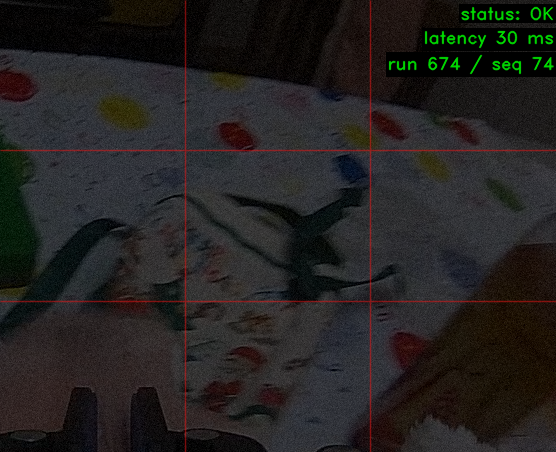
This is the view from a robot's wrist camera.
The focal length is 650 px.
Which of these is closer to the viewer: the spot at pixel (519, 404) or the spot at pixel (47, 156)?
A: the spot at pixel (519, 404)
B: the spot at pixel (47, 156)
A
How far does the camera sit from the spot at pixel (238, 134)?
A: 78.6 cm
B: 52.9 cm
B
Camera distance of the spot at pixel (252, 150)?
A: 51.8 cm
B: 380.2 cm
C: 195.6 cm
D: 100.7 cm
A
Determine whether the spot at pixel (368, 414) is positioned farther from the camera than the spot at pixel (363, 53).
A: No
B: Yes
A
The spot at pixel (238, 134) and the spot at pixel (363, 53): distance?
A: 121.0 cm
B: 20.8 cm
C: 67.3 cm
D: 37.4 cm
C
